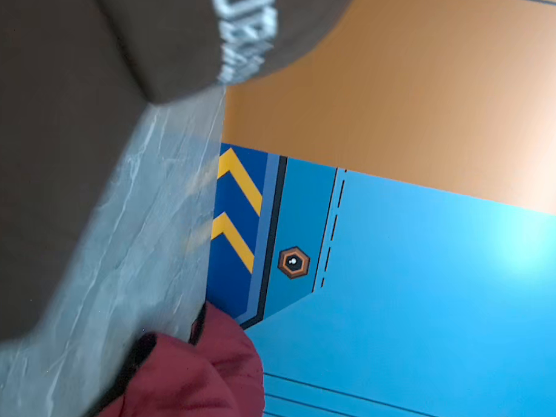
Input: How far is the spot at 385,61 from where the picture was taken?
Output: 46.5cm.
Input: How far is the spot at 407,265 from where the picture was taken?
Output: 53.7cm.
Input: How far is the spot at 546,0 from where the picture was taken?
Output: 42.0cm.
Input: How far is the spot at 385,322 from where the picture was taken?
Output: 56.8cm.
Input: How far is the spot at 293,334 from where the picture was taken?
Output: 59.8cm.
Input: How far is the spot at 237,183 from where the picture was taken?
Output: 54.1cm.
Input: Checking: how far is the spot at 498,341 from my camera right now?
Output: 54.8cm.
